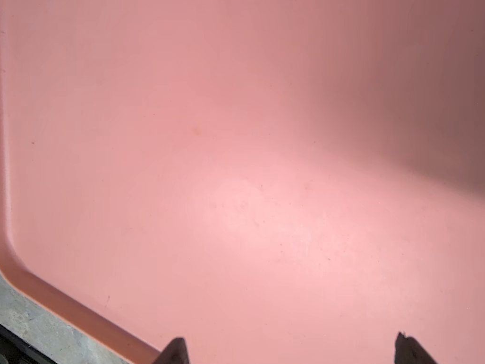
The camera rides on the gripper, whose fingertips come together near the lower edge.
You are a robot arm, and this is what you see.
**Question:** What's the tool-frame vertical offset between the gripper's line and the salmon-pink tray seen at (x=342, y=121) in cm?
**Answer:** 4.1 cm up

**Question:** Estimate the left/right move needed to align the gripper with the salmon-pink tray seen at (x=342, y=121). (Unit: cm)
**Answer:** 2.6 cm to the right

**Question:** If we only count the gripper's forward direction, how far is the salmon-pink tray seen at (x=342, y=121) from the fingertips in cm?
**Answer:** 8.3 cm

